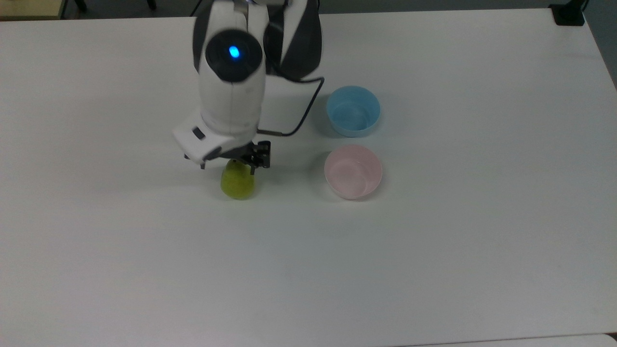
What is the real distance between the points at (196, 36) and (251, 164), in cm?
26.3
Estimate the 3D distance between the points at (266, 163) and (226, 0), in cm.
28.8
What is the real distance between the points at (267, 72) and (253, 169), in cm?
23.0
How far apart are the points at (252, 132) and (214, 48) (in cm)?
16.6
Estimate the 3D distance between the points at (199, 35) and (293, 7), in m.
0.135
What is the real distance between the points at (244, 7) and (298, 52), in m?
0.093
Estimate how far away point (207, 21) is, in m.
0.571
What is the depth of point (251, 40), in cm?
52.3
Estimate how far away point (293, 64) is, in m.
0.604
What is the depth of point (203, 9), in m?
0.586
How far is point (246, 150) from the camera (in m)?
0.708
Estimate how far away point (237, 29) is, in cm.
52.4
